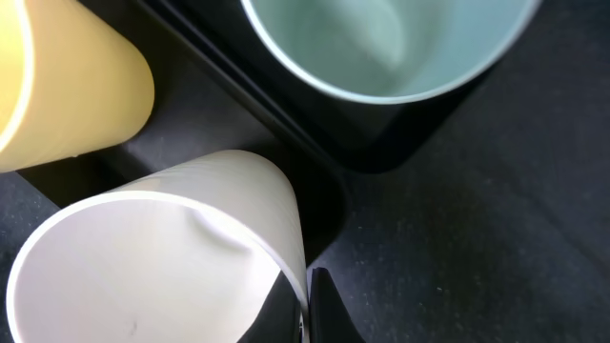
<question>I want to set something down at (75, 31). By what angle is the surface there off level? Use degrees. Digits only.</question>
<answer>81</answer>
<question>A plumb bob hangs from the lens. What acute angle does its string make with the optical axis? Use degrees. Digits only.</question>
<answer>7</answer>
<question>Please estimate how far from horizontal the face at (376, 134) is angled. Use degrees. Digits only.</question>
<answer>1</answer>
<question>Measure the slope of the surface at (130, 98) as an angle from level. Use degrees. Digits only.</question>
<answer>80</answer>
